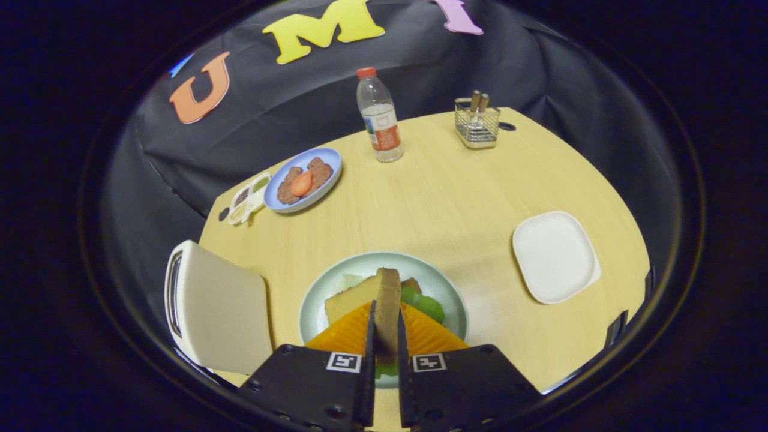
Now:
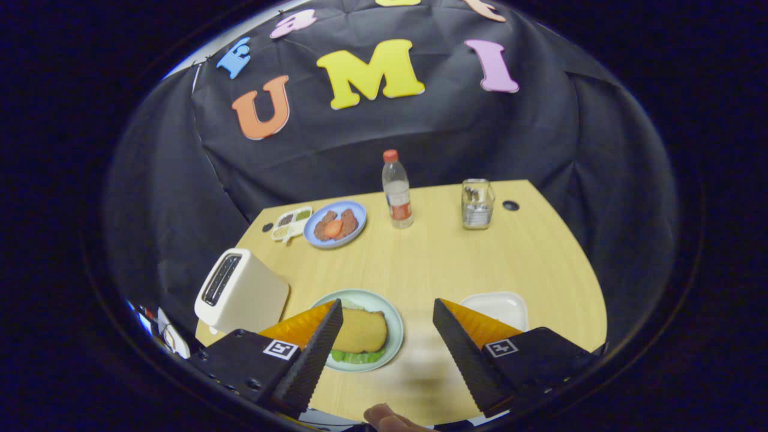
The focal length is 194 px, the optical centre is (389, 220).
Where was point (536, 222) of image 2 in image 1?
[540, 141]
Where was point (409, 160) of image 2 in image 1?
hidden
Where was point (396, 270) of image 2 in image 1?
[407, 211]
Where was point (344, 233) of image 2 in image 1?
[317, 185]
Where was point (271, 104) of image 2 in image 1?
[209, 81]
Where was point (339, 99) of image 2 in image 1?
[287, 54]
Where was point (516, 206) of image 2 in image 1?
[512, 127]
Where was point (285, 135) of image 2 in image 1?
[226, 106]
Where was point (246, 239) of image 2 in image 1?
[204, 239]
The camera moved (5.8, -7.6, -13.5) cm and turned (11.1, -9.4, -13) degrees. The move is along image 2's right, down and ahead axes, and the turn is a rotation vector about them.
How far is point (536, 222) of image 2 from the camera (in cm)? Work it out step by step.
Same point in image 1: (540, 141)
Lens distortion: too large to triangulate
Depth by eye ≈ 44.8 cm
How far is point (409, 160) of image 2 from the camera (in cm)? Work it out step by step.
Same point in image 1: hidden, so can't triangulate
Depth by eye ≈ 73.8 cm
